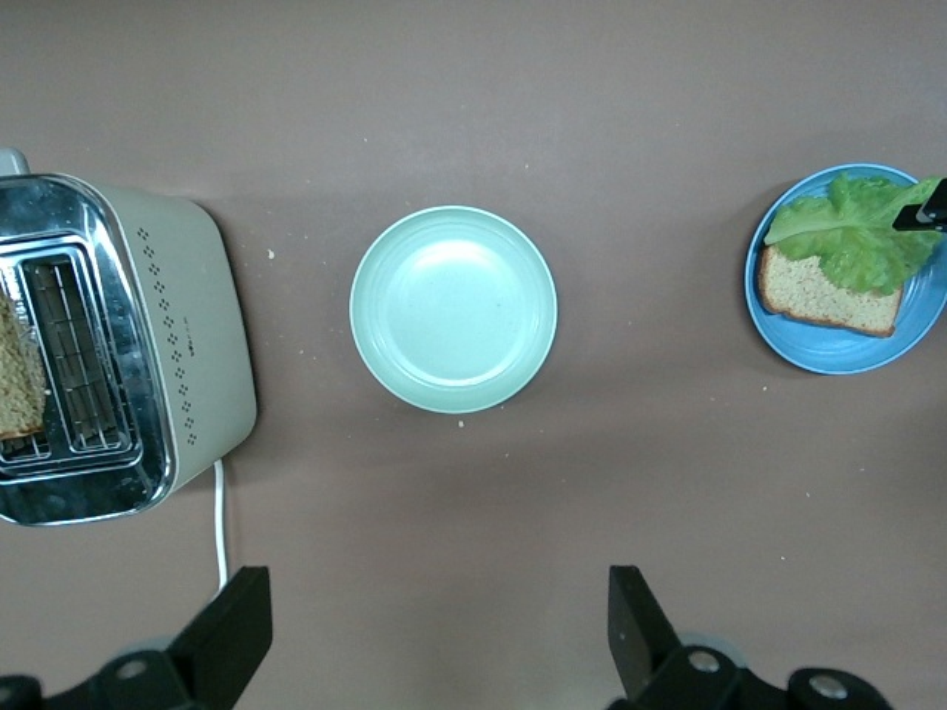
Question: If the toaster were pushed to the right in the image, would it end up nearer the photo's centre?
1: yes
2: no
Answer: 1

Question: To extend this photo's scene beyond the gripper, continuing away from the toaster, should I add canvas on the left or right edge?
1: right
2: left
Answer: 1

